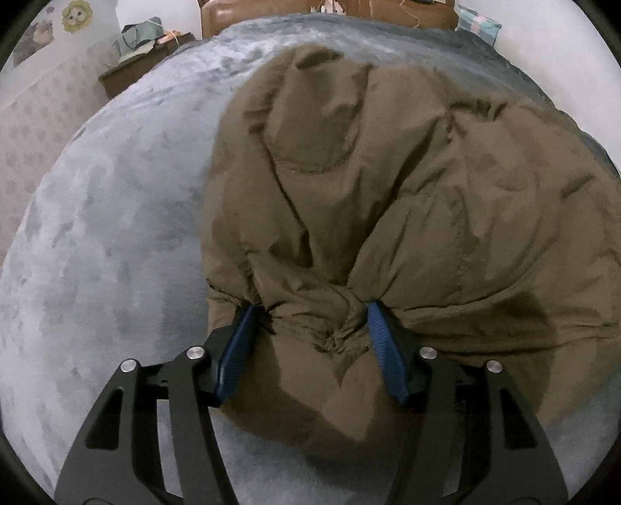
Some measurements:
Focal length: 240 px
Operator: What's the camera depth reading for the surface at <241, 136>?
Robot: 9.7 cm
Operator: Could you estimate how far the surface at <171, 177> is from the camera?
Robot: 19.8 cm
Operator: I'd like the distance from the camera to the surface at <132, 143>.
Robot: 24.3 cm
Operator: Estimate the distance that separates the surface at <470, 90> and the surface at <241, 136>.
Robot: 54.7 cm
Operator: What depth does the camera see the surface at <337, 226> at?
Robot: 9.6 cm
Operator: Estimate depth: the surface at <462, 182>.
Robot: 8.0 cm
